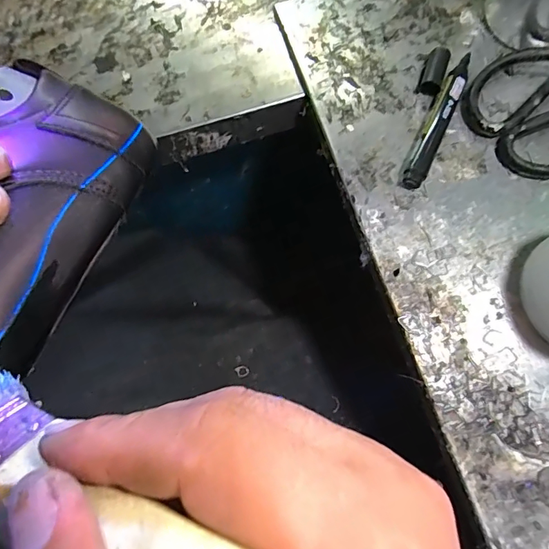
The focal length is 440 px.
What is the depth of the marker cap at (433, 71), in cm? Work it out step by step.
Edges: (441, 46), (426, 95)
Real size across the view ≈ 4.1 cm
Size in pixels = √((441 - 426)² + (95 - 46)²) = 51 px
Distance from the camera = focal length × real size / size in pixels = 440 × 4.1 / 51 = 35.4 cm
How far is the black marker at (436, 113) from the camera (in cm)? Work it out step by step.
Edges: (448, 50), (402, 187)
Real size across the view ≈ 11.2 cm
Size in pixels = √((448 - 402)² + (187 - 50)²) = 145 px
Distance from the camera = focal length × real size / size in pixels = 440 × 11.2 / 145 = 34.0 cm
